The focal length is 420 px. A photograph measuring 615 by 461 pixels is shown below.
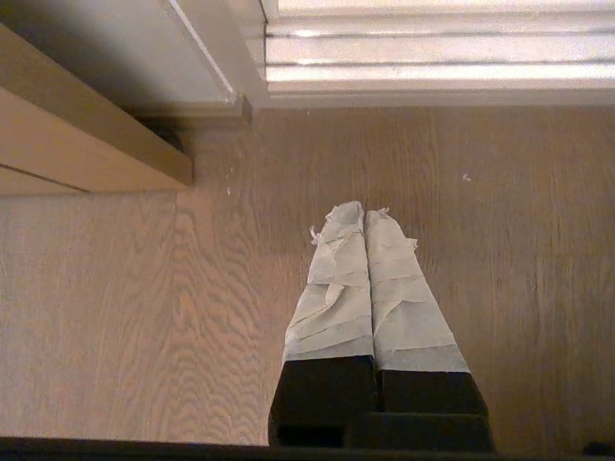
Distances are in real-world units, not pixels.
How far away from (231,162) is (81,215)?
239 millimetres

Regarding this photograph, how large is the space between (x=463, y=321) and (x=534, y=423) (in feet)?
0.549

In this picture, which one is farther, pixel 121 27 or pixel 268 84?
pixel 268 84

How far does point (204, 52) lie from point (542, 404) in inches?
24.48

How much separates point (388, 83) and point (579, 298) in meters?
0.398

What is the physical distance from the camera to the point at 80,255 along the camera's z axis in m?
0.624

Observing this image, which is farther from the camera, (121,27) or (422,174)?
(422,174)

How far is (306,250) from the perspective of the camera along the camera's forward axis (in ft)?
1.960

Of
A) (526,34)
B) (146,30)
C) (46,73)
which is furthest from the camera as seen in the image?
(526,34)

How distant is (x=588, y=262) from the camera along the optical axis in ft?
1.866

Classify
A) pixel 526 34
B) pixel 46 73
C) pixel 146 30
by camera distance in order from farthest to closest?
pixel 526 34
pixel 146 30
pixel 46 73

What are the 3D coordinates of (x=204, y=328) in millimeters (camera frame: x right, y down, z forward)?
(-148, 141, 599)

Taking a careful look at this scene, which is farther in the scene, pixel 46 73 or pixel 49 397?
pixel 49 397

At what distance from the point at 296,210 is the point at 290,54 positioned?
0.211 m

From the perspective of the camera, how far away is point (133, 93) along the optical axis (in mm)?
530

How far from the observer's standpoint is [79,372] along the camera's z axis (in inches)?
24.10

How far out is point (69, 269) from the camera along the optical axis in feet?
2.048

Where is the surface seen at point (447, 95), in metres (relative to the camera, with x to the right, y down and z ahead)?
(0.197, -0.190, 0.582)

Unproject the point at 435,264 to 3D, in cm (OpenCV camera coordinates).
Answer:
(18.1, 4.9, 58.4)

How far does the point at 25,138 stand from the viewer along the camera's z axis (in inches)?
14.65

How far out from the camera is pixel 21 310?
0.628 m

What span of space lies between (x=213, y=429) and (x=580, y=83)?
68.9cm

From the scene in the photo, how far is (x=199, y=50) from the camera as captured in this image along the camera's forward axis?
1.462ft
